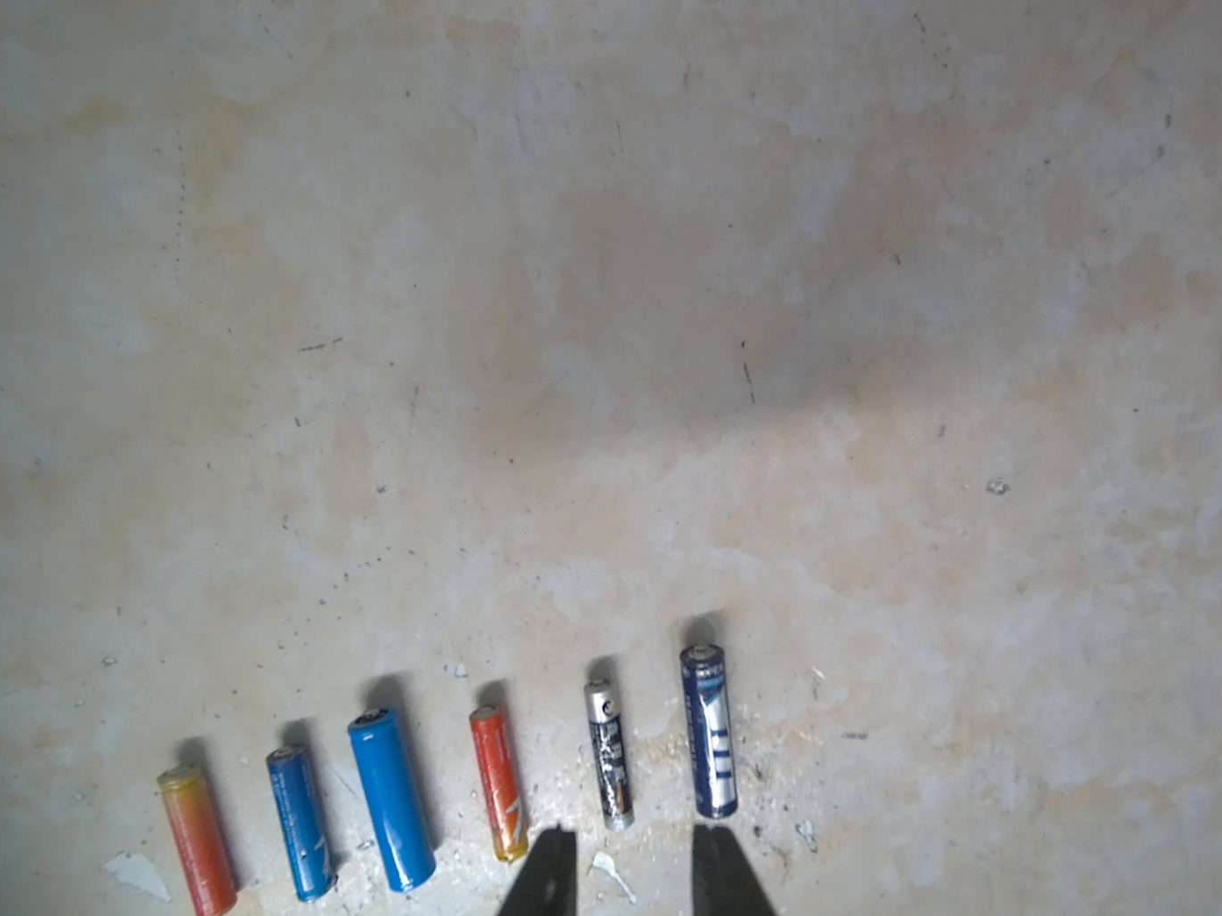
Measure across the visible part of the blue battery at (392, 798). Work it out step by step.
Actual size ≈ 5.1 cm
Edges: (370, 710), (415, 888)
Size in pixels = √((415 − 370)² + (888 − 710)²) = 184 px
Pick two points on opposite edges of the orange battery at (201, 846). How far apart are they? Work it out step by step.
Actual size ≈ 4.3 cm
Edges: (178, 767), (221, 915)
Size in pixels = √((221 − 178)² + (915 − 767)²) = 154 px
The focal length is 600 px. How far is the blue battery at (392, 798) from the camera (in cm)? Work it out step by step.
Distance from the camera = focal length × actual size ÷ size in pixels = 600 × 5.1 ÷ 184 = 16.6 cm
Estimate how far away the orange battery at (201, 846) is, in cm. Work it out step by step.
Distance from the camera = focal length × actual size ÷ size in pixels = 600 × 4.3 ÷ 154 = 16.8 cm
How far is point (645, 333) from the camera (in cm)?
17.7
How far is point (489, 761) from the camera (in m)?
0.177
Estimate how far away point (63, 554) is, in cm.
17.2
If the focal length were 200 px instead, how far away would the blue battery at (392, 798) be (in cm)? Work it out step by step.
Distance from the camera = focal length × actual size ÷ size in pixels = 200 × 5.1 ÷ 184 = 5.5 cm
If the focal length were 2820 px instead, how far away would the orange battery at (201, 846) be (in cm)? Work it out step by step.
Distance from the camera = focal length × actual size ÷ size in pixels = 2820 × 4.3 ÷ 154 = 78.7 cm
